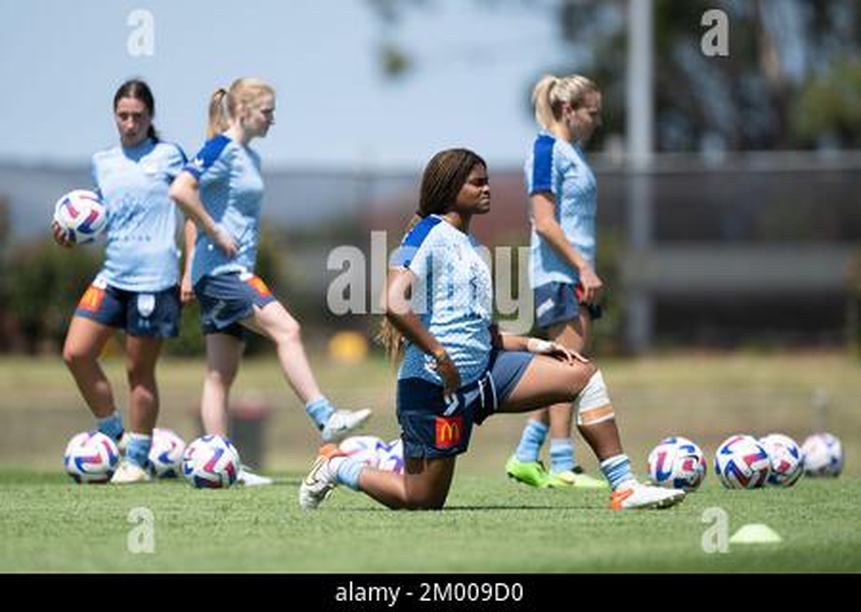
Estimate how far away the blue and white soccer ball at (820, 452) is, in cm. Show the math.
Edges: (825, 432), (825, 477)
Physical size ≈ 30.0 cm
Size in the image = 477 - 432 = 45 px
Focal length ≈ 2080 px
Distance from the camera = focal length · physical size / size in the image = 2080 · 30.0 / 45 = 1386.7 cm
